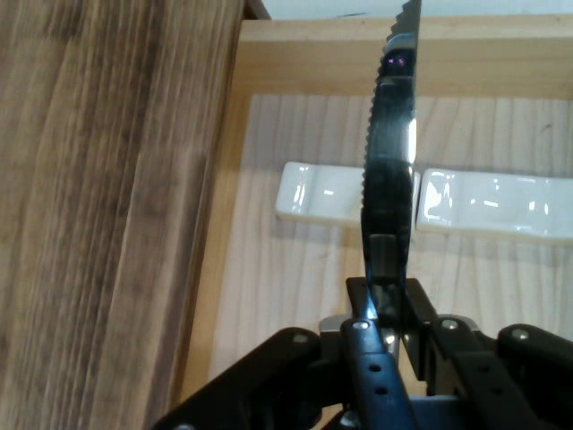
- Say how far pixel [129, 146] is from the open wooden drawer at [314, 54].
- roughly 0.141 m
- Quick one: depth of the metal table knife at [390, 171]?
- roughly 0.159 m
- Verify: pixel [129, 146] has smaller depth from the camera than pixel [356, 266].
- yes
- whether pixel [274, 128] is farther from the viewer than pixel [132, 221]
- yes
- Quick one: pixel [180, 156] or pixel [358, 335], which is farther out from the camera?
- pixel [180, 156]
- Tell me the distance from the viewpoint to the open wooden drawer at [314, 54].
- roughly 0.377 m
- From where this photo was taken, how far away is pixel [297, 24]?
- roughly 0.363 m
